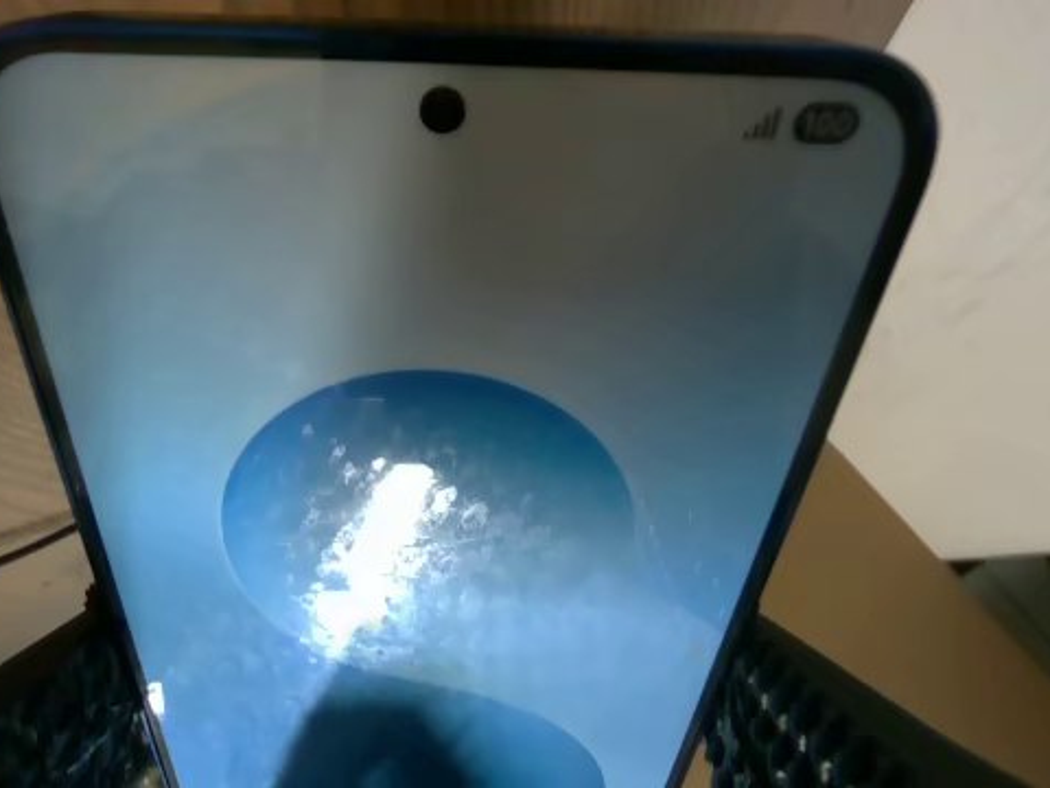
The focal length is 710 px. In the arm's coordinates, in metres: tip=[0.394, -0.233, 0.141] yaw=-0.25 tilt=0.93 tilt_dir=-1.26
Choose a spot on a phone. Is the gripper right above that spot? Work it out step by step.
Phone: at (445, 281)
Where the gripper would land: (420, 646)
Gap right in the picture ≈ 0.019 m
Gap up in the picture ≈ 0.044 m
Picture right, in the arm's axes = (cos(yaw), sin(yaw)) = (cos(-0.25), sin(-0.25)) = (0.969, -0.247)
Picture up, in the arm's axes = (-sin(yaw), cos(yaw)) = (0.247, 0.969)
Move = gap right × picture right + gap up × picture up = 0.019 × (0.969, -0.247) + 0.044 × (0.247, 0.969) = (0.029, 0.038) m
Target = tip + move = (0.394, -0.233) + (0.029, 0.038) = (0.423, -0.195) m
Distance to move = √(0.029² + 0.038²) = 0.048 m
Lined up (within 0.02 m)? 0.048 ≥ 0.02, so no
